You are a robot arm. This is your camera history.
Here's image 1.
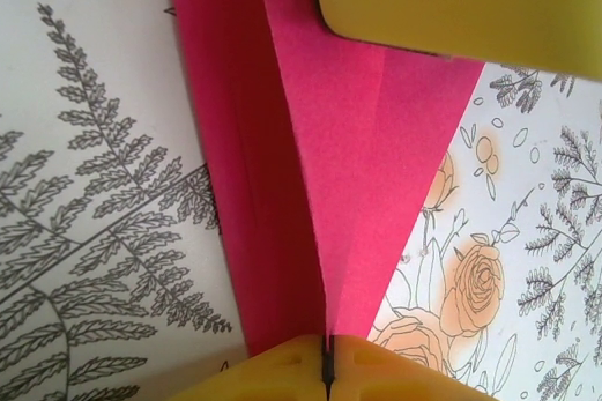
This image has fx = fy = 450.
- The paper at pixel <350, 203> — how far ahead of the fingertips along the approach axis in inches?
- roughly 0.5 inches
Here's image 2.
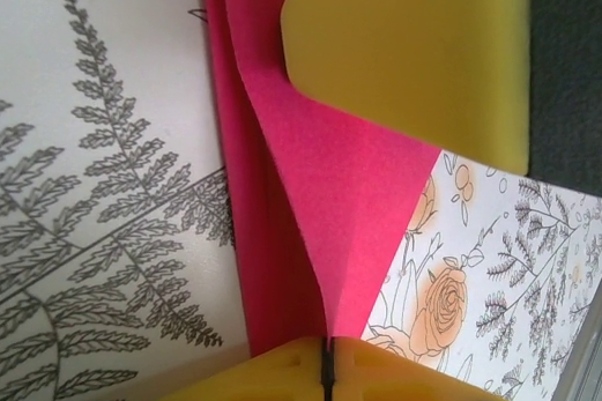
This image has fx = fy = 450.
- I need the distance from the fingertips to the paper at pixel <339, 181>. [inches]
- roughly 1.4 inches
